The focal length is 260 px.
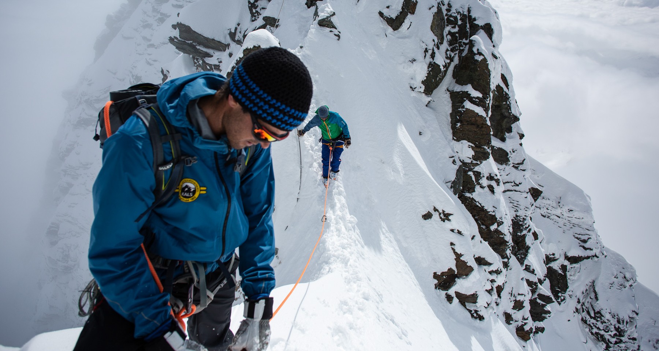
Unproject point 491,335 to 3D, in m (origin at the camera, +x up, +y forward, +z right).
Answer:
(-7.30, 11.80, 7.40)

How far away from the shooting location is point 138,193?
125cm

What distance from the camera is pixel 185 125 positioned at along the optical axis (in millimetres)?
1411

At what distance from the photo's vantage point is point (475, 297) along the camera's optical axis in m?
11.1

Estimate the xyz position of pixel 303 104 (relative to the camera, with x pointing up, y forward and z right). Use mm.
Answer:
(424, 1551, -157)

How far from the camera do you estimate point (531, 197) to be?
2305 cm

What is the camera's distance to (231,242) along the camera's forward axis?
1.78m

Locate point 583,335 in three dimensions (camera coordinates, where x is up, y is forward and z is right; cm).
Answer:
(-2031, 3275, 3211)

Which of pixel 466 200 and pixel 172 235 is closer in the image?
pixel 172 235

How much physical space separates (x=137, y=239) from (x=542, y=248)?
134ft

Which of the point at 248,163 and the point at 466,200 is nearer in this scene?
the point at 248,163

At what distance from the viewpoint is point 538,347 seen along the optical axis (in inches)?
876

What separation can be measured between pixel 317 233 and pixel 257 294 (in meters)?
4.10

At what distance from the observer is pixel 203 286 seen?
1783mm

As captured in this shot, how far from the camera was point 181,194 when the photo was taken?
4.96 ft

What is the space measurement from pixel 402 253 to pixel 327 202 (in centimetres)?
388

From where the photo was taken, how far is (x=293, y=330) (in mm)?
3242

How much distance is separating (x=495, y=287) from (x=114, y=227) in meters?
16.7

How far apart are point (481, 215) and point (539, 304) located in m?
16.5

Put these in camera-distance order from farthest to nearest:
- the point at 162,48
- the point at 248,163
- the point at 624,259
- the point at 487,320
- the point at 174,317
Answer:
1. the point at 162,48
2. the point at 624,259
3. the point at 487,320
4. the point at 248,163
5. the point at 174,317

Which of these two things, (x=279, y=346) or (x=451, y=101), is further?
(x=451, y=101)

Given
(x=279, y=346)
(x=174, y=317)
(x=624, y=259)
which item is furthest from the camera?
(x=624, y=259)

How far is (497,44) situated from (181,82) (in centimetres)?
2363
